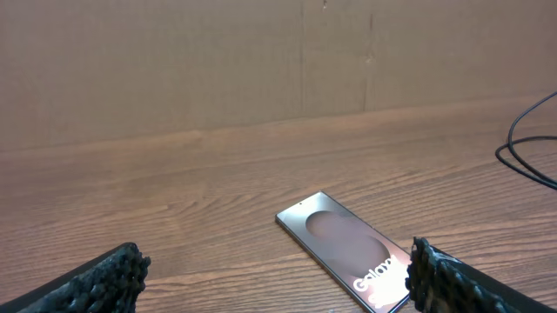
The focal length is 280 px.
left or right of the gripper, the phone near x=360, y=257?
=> right
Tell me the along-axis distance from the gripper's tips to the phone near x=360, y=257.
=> 143 mm
